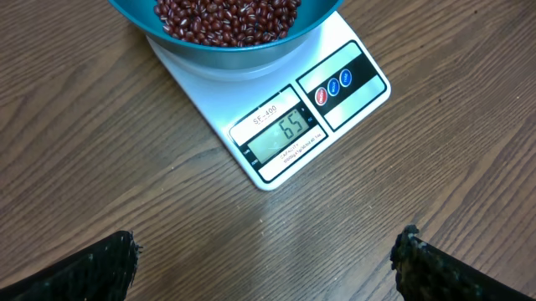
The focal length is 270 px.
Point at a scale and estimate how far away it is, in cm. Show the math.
Location: (280, 108)
Opposite edges: (205, 118), (340, 16)
Size in the image = √((340 − 205)² + (118 − 16)²) = 169 px
Real size ≈ 15.1 cm
Depth = focal length × real size / size in the image = 270 × 15.1 / 169 = 24.1 cm
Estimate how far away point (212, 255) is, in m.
0.222
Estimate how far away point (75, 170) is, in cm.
22.1
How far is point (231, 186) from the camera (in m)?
0.232
